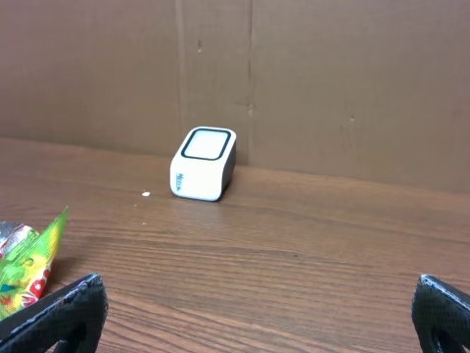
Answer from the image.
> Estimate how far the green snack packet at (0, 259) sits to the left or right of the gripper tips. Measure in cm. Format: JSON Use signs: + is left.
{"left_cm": 25.6}
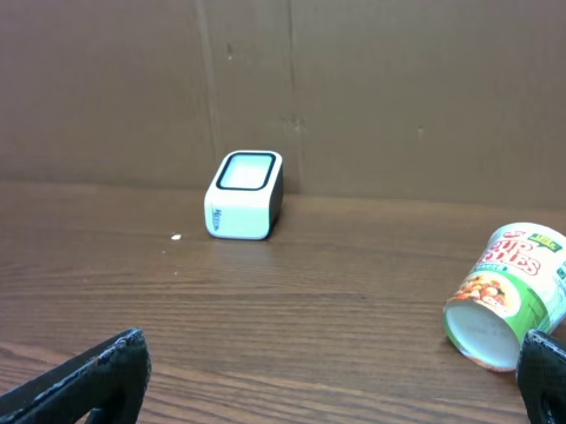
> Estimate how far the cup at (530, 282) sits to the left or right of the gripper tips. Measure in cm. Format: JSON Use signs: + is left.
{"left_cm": -15.5}
